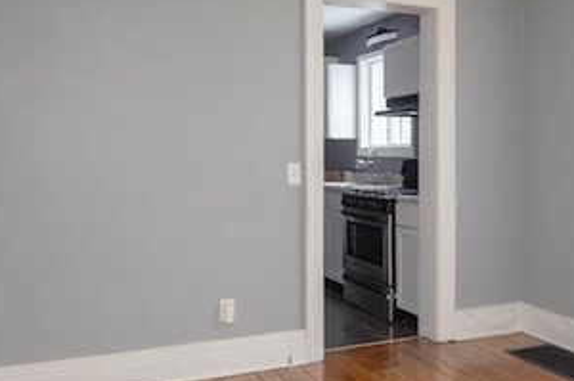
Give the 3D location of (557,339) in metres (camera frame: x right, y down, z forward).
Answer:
(1.73, 0.94, 3.99)

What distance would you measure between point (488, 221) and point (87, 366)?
2613 mm

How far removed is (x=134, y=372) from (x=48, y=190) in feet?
3.43

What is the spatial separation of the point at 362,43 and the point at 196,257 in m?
4.06

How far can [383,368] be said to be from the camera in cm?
367

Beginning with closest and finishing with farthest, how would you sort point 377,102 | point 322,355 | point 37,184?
point 37,184 < point 322,355 < point 377,102

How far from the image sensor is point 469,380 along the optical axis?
11.4 feet

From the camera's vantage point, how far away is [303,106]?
3.61 metres

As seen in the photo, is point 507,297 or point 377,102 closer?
point 507,297

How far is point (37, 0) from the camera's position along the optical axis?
10.2 ft

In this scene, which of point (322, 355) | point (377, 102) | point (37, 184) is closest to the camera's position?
point (37, 184)

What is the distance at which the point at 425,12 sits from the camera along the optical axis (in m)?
3.95

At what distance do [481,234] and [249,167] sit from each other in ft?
5.58

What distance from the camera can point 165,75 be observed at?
11.0ft

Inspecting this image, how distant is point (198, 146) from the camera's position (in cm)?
346

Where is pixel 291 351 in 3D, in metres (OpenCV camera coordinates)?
(0.04, 0.91, 3.72)

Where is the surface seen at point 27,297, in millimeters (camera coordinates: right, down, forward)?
(-1268, 509, 3238)

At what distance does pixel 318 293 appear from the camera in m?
3.74

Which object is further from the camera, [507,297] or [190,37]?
[507,297]

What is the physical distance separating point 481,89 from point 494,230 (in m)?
0.97

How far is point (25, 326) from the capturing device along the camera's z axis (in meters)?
3.25

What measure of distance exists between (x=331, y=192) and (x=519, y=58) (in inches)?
89.0

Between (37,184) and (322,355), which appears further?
(322,355)
